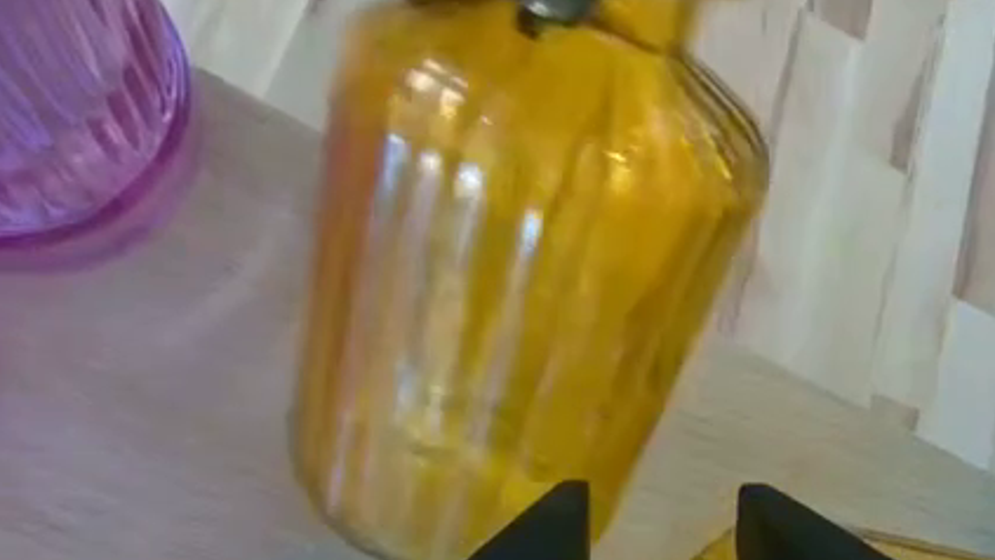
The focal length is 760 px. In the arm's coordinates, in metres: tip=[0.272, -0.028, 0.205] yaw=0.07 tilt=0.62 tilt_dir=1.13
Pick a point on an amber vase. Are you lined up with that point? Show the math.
Amber vase: at (544, 175)
Where the gripper would land if lowered vertically: (545, 520)
Error right in the picture ≈ -0.024 m
Error up in the picture ≈ 0.040 m
Picture right, in the arm's axes = (cos(yaw), sin(yaw)) = (cos(0.07), sin(0.07)) = (0.998, 0.070)
Picture up, in the arm's axes = (-sin(yaw), cos(yaw)) = (-0.070, 0.998)
Move = error right × picture right + error up × picture up = -0.024 × (0.998, 0.070) + 0.040 × (-0.070, 0.998) = (-0.027, 0.038) m
Goal = tip + move = (0.272, -0.028) + (-0.027, 0.038) = (0.245, 0.010) m
Length of the move = √((-0.027)² + 0.038²) = 0.047 m
Lined up (within 0.02 m)? 0.047 ≥ 0.02, so no
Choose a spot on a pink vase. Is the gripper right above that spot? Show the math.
Pink vase: at (17, 60)
Where the gripper would land if lowered vertically: (545, 520)
Error right in the picture ≈ -0.088 m
Error up in the picture ≈ 0.057 m
Picture right, in the arm's axes = (cos(yaw), sin(yaw)) = (cos(0.07), sin(0.07)) = (0.998, 0.070)
Picture up, in the arm's axes = (-sin(yaw), cos(yaw)) = (-0.070, 0.998)
Move = error right × picture right + error up × picture up = -0.088 × (0.998, 0.070) + 0.057 × (-0.070, 0.998) = (-0.092, 0.051) m
Goal = tip + move = (0.272, -0.028) + (-0.092, 0.051) = (0.180, 0.023) m
Length of the move = √((-0.092)² + 0.051²) = 0.105 m
Lined up (within 0.02 m)? 0.105 ≥ 0.02, so no
